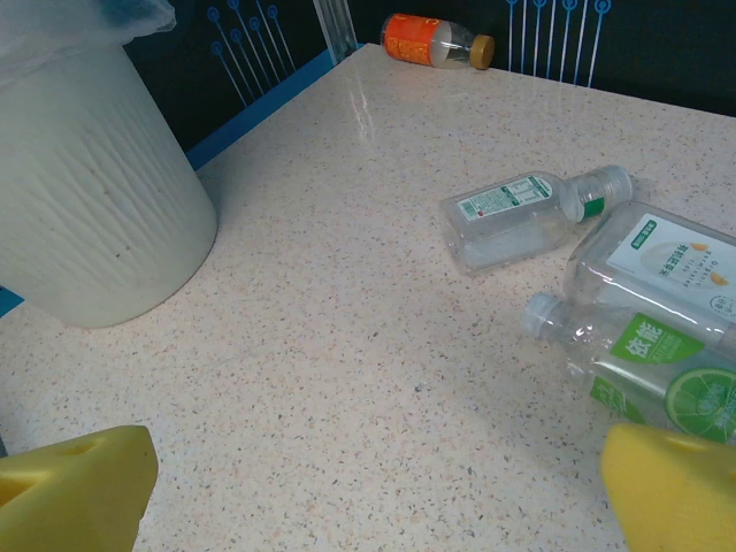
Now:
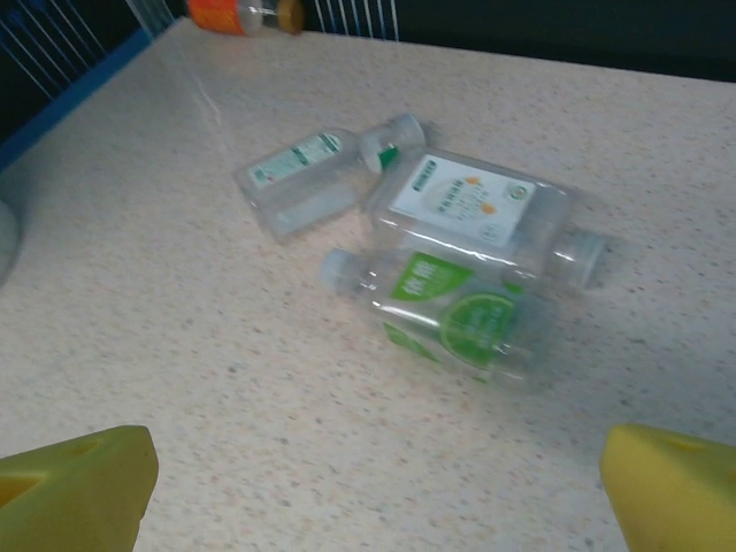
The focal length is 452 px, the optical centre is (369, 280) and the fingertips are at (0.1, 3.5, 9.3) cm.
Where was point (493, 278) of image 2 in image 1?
[726, 354]
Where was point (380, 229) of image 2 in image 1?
[581, 279]
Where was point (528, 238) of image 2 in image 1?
out of view
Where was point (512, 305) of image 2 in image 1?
out of view
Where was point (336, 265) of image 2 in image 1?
[539, 308]
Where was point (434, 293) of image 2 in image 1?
[661, 359]
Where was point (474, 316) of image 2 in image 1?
[711, 392]
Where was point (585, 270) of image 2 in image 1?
out of view
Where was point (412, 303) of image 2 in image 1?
[635, 364]
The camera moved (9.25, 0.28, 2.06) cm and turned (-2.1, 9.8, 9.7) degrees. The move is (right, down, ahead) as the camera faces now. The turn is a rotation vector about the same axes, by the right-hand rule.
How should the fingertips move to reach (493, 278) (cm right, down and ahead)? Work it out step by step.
Match in image 1: (726, 354)
Lens distortion: small
With the camera's turn undone = (726, 354) rotated by (2.1, -9.8, -9.7) degrees = (619, 282)
Disparity in x = 619 − 493 = 126 px
Pixels from centre = 619 − 369 = 250 px
Depth = (focal length × move right − pixels from centre × move ahead) / disparity = (452 × 9.25 − 250 × 2.06) / 126 = (4181 − 515) / 126 = 3666 / 126 = 29.1 cm
Right of the camera = (x − centre x) × depth / focal length = (493 − 369) × 29.1 / 452 = 8.0 cm
Down from the camera = (y − centre y) × depth / focal length = (278 − 280) × 29.1 / 452 = -0.1 cm
Offset = (right, down, depth) − fingertips = (8.0, -0.1, 29.1) − (0.1, 3.5, 9.3) = (7.9, -3.6, 19.8) cm
Would the fingertips close on that exact spot? no
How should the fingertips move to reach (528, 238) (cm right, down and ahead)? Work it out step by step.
Match in image 1: out of view, so can't triangulate
Estimated depth ≈ 29.0 cm
Right of the camera = (x − centre x) × depth / focal length = (528 − 369) × 29.0 / 452 = 10.2 cm
Down from the camera = (y − centre y) × depth / focal length = (238 − 280) × 29.0 / 452 = -2.7 cm
Offset = (right, down, depth) − fingertips = (10.2, -2.7, 29.0) − (0.1, 3.5, 9.3) = (10.1, -6.2, 19.7) cm
Would the fingertips close on that exact spot? no
